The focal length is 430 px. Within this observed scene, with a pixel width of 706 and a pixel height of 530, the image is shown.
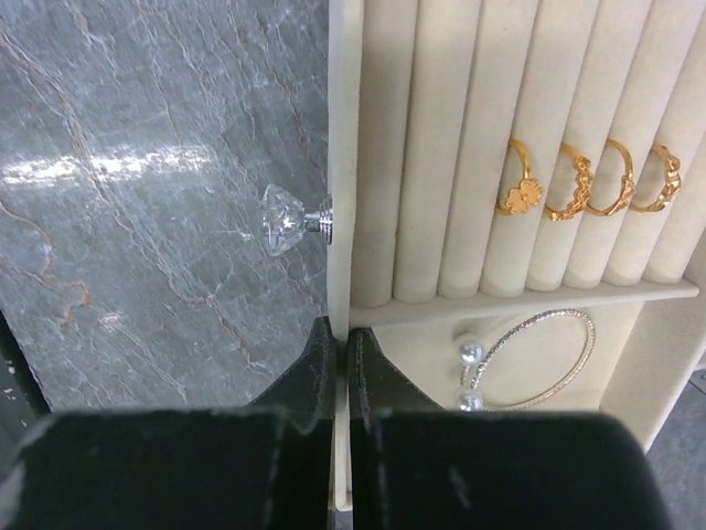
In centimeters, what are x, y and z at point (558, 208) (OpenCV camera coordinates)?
(8.0, -2.2, 16.6)

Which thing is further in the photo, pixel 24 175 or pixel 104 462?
pixel 24 175

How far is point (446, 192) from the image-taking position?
0.153 meters

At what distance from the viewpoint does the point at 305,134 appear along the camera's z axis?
0.201 m

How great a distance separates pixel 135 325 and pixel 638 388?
10.29 inches

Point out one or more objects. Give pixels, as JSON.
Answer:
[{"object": "crystal knob", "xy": [289, 218]}, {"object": "thin silver hoop", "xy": [541, 359]}, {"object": "beige slotted tray", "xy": [340, 166]}]

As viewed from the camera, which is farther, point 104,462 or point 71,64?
point 71,64

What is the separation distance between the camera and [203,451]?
33 mm

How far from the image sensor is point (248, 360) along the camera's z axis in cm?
25.7

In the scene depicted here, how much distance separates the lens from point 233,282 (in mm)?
231

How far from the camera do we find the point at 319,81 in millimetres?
191

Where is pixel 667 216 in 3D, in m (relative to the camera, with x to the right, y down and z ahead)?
(0.134, -0.021, 0.180)

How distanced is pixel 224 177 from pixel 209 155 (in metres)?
0.012

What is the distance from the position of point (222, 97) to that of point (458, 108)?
0.104 meters

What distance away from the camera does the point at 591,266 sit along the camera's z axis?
0.589 ft

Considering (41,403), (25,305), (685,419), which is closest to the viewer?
(25,305)

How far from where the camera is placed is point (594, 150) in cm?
16.0

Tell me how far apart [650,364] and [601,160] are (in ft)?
0.355
